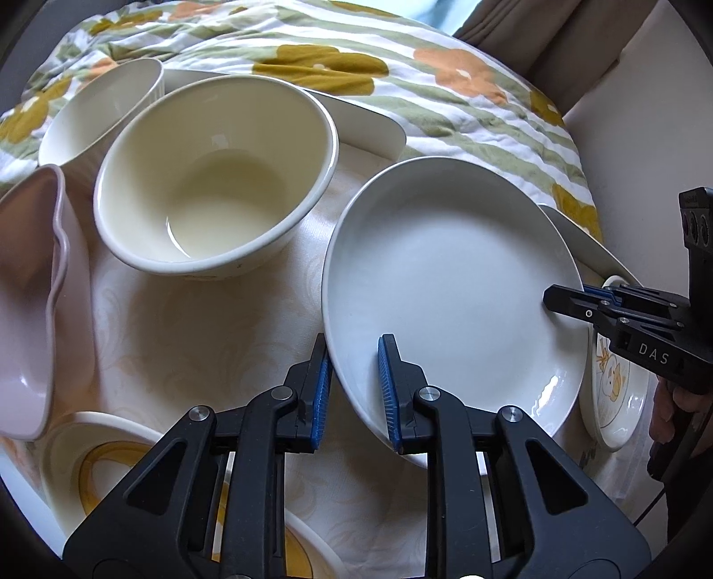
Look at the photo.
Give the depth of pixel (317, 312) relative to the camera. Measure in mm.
141 mm.
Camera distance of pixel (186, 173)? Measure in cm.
13.4 cm.
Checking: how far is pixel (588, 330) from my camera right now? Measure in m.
0.130 m.
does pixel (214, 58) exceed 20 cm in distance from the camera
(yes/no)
Yes.
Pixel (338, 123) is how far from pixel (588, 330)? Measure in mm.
215 mm.
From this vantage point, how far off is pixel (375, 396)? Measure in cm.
10.5 cm.
